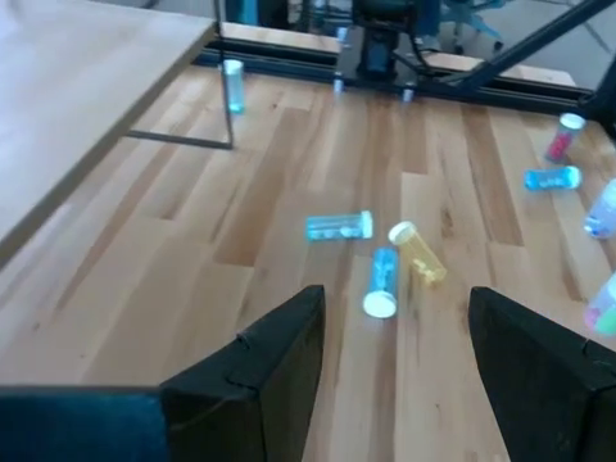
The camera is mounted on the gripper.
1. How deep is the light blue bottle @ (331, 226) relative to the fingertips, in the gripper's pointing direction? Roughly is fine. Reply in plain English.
286 millimetres.
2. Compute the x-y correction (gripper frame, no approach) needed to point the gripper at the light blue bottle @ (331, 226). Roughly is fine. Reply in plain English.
It's 46 millimetres left and 76 millimetres down.
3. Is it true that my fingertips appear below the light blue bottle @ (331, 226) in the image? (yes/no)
Yes.
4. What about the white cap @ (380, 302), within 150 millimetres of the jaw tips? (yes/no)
no
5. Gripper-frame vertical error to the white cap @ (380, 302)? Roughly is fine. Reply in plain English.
Shift 115 millimetres down.
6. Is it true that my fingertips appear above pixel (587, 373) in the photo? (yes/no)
Yes.
